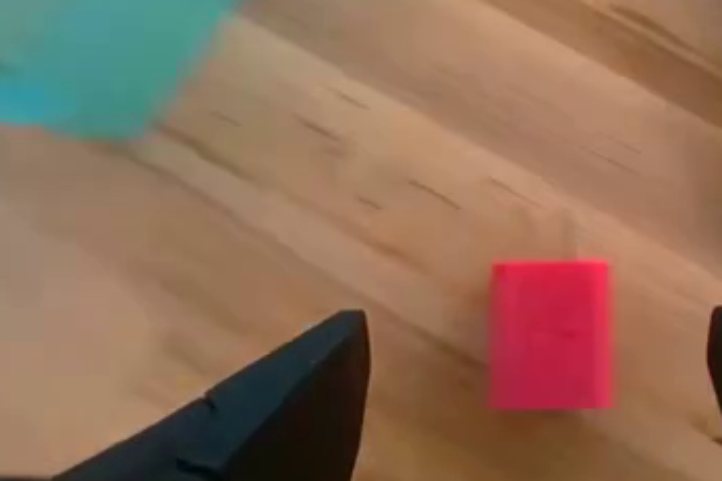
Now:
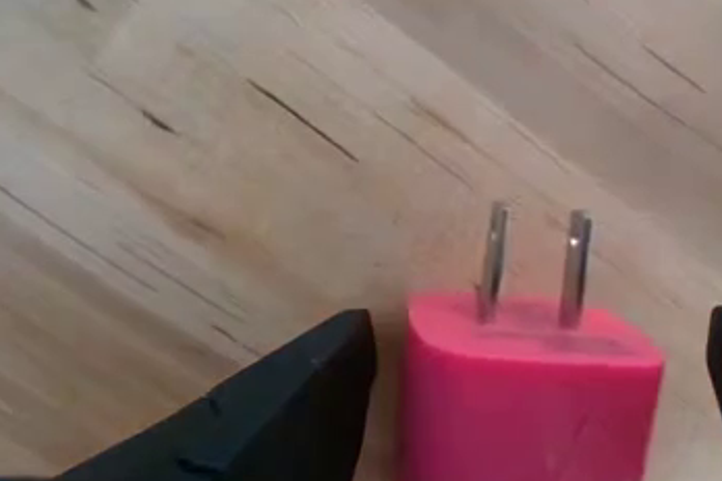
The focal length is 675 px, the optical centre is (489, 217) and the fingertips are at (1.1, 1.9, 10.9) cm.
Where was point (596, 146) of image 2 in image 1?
[587, 187]
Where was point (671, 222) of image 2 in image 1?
[637, 224]
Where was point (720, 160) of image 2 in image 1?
[660, 188]
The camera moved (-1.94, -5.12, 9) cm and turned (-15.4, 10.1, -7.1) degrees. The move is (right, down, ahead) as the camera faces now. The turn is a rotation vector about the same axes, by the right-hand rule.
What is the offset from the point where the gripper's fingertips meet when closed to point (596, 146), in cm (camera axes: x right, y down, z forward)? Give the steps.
In image 1: (587, 187)
Lens distortion: small
Corrected for the turn = (587, 187) rotated by (15.4, -10.1, 7.1) degrees = (483, 5)
Parallax in y = 5 - 146 = -141 px
Pixels from centre = 5 - 217 = -212 px
Depth = (focal length · move down - pixels from centre · move ahead) / parallax = (675 · (-5.12) - (-212) · 9) / (-141) = (-3456 - (-1908)) / (-141) = -1548 / (-141) = 11.0 cm
Right of the camera = (x - centre x) · depth / focal length = (596 - 489) · 11.0 / 675 = 1.7 cm
Down from the camera = (y - centre y) · depth / focal length = (146 - 217) · 11.0 / 675 = -1.2 cm
Offset = (right, down, depth) - fingertips = (1.7, -1.2, 11.0) - (1.1, 1.9, 10.9) = (0.6, -3.1, 0.1) cm
Between the fingers? no
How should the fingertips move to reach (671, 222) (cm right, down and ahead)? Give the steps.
In image 1: (637, 224)
Lens distortion: small
Corrected for the turn = (637, 224) rotated by (15.4, -10.1, 7.1) degrees = (527, 52)
Parallax in y = 52 - 222 = -170 px
Pixels from centre = 52 - 217 = -165 px
Depth = (focal length · move down - pixels from centre · move ahead) / parallax = (675 · (-5.12) - (-165) · 9) / (-170) = (-3456 - (-1485)) / (-170) = -1971 / (-170) = 11.6 cm
Right of the camera = (x - centre x) · depth / focal length = (671 - 489) · 11.6 / 675 = 3.1 cm
Down from the camera = (y - centre y) · depth / focal length = (222 - 217) · 11.6 / 675 = 0.1 cm
Offset = (right, down, depth) - fingertips = (3.1, 0.1, 11.6) - (1.1, 1.9, 10.9) = (2.0, -1.8, 0.7) cm
Between the fingers? maybe
